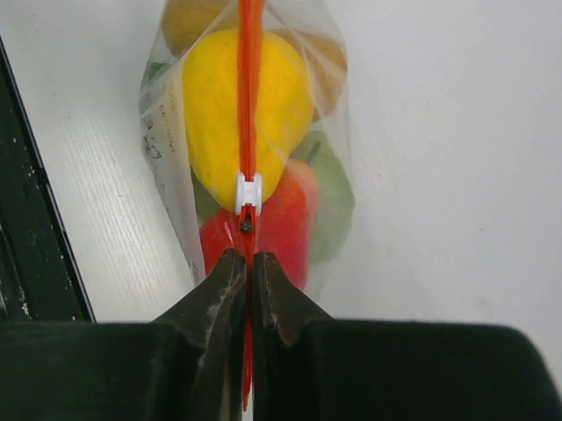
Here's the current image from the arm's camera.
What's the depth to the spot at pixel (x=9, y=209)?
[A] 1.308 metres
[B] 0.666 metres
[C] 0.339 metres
[C]

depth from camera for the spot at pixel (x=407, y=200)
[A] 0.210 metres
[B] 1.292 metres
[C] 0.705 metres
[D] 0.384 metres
[D]

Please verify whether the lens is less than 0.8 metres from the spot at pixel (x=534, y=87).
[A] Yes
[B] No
[A]

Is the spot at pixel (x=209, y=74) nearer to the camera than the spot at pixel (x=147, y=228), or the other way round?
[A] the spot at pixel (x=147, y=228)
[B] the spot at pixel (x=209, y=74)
[B]

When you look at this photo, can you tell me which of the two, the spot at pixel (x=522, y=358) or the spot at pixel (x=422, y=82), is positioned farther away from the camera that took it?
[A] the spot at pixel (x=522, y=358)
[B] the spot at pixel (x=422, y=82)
[B]

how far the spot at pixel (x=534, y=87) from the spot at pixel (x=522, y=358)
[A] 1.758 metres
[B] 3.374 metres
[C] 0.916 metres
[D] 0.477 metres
[D]

